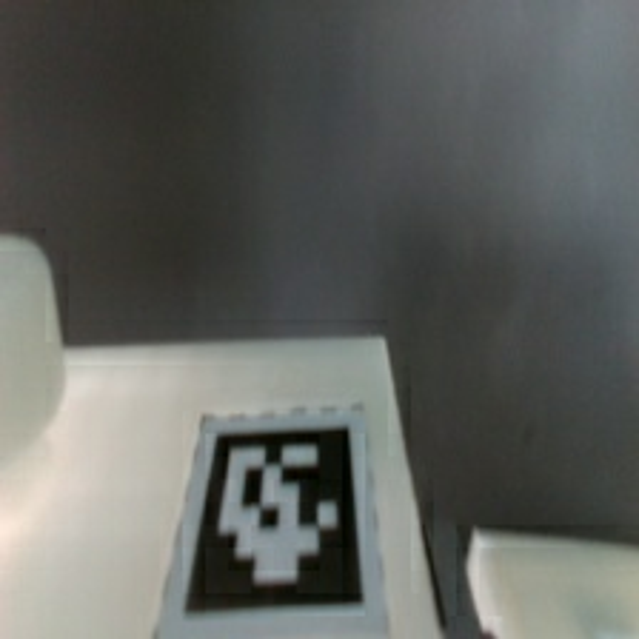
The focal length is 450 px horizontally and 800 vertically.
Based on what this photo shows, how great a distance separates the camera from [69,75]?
4.83 inches

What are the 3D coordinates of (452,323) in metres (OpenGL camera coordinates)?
(0.044, -0.002, -0.154)

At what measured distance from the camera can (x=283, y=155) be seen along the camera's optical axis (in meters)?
0.13

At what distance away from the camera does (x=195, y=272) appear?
14.1cm

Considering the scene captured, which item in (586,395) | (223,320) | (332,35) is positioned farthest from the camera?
(586,395)

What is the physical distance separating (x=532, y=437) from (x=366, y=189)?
8.7 cm

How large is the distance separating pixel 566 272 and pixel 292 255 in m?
0.09

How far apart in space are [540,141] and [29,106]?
0.485 ft

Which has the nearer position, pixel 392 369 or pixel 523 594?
pixel 392 369

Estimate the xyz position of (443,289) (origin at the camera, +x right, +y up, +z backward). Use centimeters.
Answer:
(4.0, 0.5, -15.0)

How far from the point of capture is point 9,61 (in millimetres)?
120

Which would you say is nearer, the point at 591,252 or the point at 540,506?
the point at 591,252

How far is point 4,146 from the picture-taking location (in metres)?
0.13

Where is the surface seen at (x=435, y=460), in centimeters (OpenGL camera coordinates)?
(4.2, -3.1, -16.9)

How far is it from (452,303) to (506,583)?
0.07 metres

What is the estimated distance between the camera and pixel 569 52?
0.435ft

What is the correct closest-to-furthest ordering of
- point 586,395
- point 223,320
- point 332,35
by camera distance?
1. point 332,35
2. point 223,320
3. point 586,395

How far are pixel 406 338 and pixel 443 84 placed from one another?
4.8 centimetres

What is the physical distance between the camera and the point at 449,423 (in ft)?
0.54

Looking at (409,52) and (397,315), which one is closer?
(409,52)

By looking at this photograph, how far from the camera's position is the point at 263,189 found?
135 mm

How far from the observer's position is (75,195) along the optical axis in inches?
5.17
